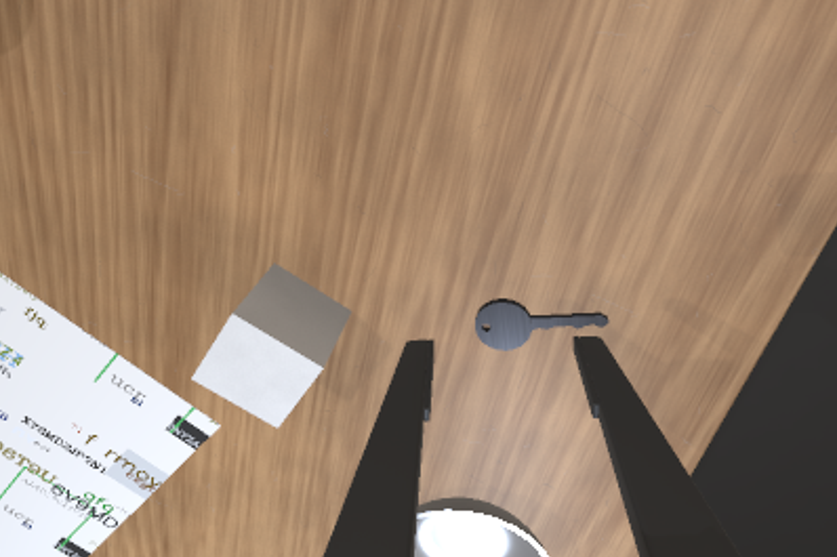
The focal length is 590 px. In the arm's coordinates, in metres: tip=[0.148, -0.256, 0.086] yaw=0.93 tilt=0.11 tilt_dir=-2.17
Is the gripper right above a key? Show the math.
Key: at (520, 322)
Going straight down, the gripper lands at: (513, 214)
Gap right in the picture ≈ 0.004 m
Gap up in the picture ≈ -0.051 m
Picture right, in the arm's axes = (cos(yaw), sin(yaw)) = (cos(0.93), sin(0.93)) = (0.598, 0.802)
Picture up, in the arm's axes = (-sin(yaw), cos(yaw)) = (-0.802, 0.598)
Move = gap right × picture right + gap up × picture up = 0.004 × (0.598, 0.802) + (-0.051) × (-0.802, 0.598) = (0.043, -0.027) m
New position = tip + move = (0.148, -0.256) + (0.043, -0.027) = (0.191, -0.283) m
Length of the move = √(0.043² + (-0.027)²) = 0.051 m
Lined up (within 0.02 m)? 0.051 ≥ 0.02, so no
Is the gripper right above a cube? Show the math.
Cube: at (274, 345)
Going straight down, the gripper lands at: (513, 214)
Gap right in the picture ≈ -0.092 m
Gap up in the picture ≈ -0.041 m
Picture right, in the arm's axes = (cos(yaw), sin(yaw)) = (cos(0.93), sin(0.93)) = (0.598, 0.802)
Picture up, in the arm's axes = (-sin(yaw), cos(yaw)) = (-0.802, 0.598)
Move = gap right × picture right + gap up × picture up = -0.092 × (0.598, 0.802) + (-0.041) × (-0.802, 0.598) = (-0.022, -0.098) m
New position = tip + move = (0.148, -0.256) + (-0.022, -0.098) = (0.126, -0.354) m
Length of the move = √((-0.022)² + (-0.098)²) = 0.100 m
Lined up (within 0.02 m)? 0.100 ≥ 0.02, so no
